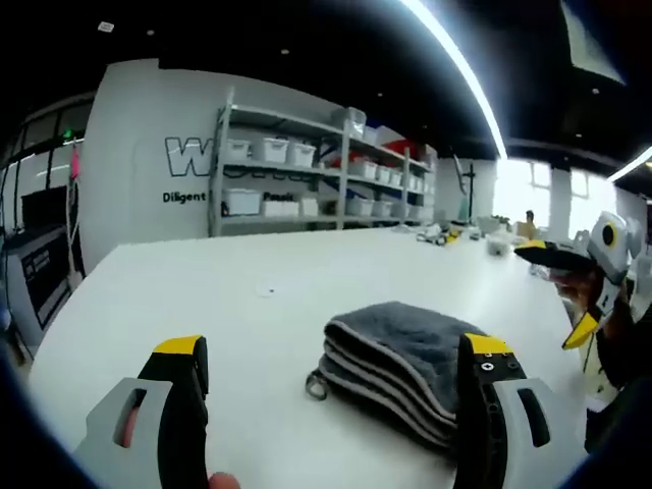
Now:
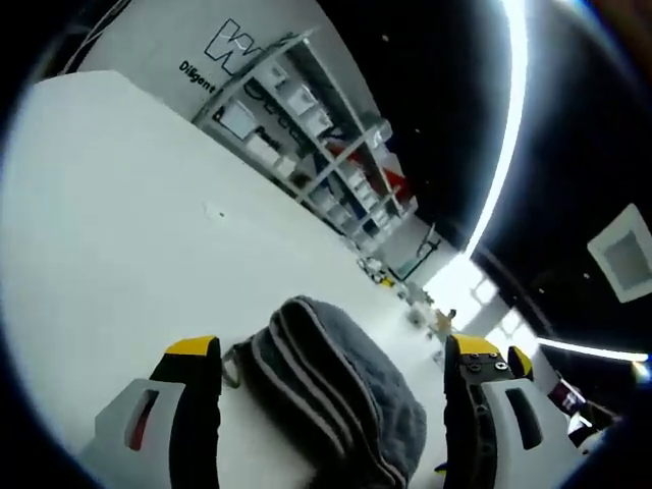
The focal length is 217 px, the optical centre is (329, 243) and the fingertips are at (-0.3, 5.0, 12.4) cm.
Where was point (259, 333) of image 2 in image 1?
[322, 357]
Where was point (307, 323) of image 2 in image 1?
[342, 333]
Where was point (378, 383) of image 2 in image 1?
[430, 346]
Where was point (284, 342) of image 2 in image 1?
[337, 354]
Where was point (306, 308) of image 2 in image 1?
[336, 324]
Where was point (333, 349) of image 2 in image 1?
[366, 342]
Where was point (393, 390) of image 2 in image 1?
[451, 343]
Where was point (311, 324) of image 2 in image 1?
[344, 333]
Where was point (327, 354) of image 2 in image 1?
[366, 346]
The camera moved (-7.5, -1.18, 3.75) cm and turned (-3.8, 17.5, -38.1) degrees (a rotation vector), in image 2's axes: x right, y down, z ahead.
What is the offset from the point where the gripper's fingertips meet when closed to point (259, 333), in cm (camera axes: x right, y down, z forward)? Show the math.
Match in image 1: (322, 357)
Lens distortion: small
With the camera's turn undone = (322, 357) rotated by (3.8, -17.5, 38.1) degrees = (187, 298)
Shift in x = 187 - 259 = -72 px
Pixels from centre = 187 - 329 = -142 px
Depth = (focal length × move right - pixels from centre × move ahead) / shift = (217 × (-7.5) - (-142) × 3.75) / (-72) = (-1627.5 - (-532.5)) / (-72) = -1095 / (-72) = 15.2 cm
Right of the camera ≈ -5.5 cm
Down from the camera ≈ 7.1 cm
Offset = (right, down, depth) - fingertips = (-5.5, 7.1, 15.2) - (-0.3, 5.0, 12.4) = (-5.2, 2.1, 2.8) cm
Between the fingers? no
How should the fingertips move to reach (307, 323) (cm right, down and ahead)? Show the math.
Match in image 1: (342, 333)
Lens distortion: small
With the camera's turn undone = (342, 333) rotated by (3.8, -17.5, 38.1) degrees = (223, 289)
Shift in x = 223 - 307 = -84 px
Pixels from centre = 223 - 329 = -106 px
Depth = (focal length × move right - pixels from centre × move ahead) / shift = (217 × (-7.5) - (-106) × 3.75) / (-84) = (-1627.5 - (-397.5)) / (-84) = -1230 / (-84) = 14.6 cm
Right of the camera ≈ -1.6 cm
Down from the camera ≈ 5.7 cm
Offset = (right, down, depth) - fingertips = (-1.6, 5.7, 14.6) - (-0.3, 5.0, 12.4) = (-1.3, 0.7, 2.2) cm
Between the fingers? no
